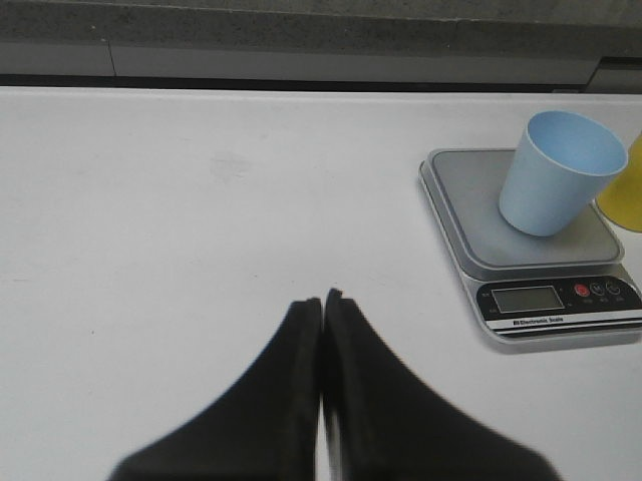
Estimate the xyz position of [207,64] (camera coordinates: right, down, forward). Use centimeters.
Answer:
(-12.9, -17.2, 55.4)

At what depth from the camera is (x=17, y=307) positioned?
1.184 feet

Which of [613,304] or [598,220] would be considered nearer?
[613,304]

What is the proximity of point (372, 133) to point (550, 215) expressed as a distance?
0.22 metres

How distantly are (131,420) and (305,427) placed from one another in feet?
0.94

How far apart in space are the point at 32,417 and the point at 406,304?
0.27 meters

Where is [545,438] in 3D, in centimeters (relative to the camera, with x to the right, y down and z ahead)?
(15.2, 15.0, 33.8)

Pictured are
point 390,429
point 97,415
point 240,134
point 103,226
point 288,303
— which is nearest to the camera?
point 390,429

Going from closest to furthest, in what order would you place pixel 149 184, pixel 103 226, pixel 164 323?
pixel 164 323, pixel 103 226, pixel 149 184

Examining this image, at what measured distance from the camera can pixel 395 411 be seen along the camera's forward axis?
7.1cm

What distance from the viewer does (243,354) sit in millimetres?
355

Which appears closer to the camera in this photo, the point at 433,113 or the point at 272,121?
the point at 272,121

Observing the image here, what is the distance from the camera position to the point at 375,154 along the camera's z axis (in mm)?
525

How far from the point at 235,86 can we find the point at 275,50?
0.224 feet

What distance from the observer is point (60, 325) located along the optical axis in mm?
355

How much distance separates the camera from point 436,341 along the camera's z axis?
1.245 ft

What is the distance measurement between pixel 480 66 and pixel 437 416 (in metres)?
0.61

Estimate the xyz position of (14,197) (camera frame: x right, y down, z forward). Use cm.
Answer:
(-26.6, -1.8, 43.0)

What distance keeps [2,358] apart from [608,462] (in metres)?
0.41

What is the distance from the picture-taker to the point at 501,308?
15.04 inches

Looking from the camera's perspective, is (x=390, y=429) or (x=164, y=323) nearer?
(x=390, y=429)

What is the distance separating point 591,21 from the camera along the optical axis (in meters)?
0.58

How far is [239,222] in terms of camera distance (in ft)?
1.44
